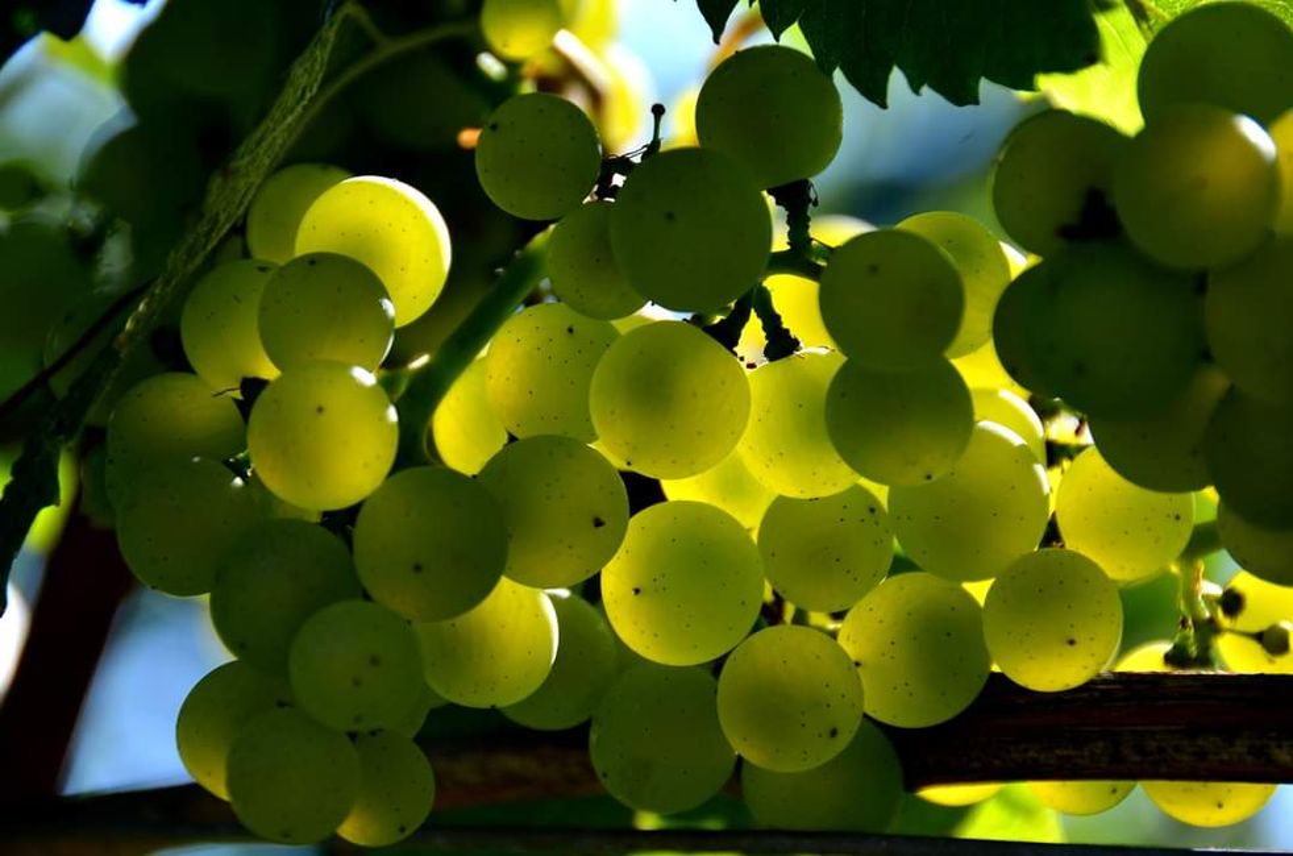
From the lens, the green grape at x=1197, y=187 is about 23 centimeters away.
From the lens, the translucent grape at x=684, y=584 is about 27 centimeters away.
From the lens, pixel x=910, y=368 is about 25 centimeters away.
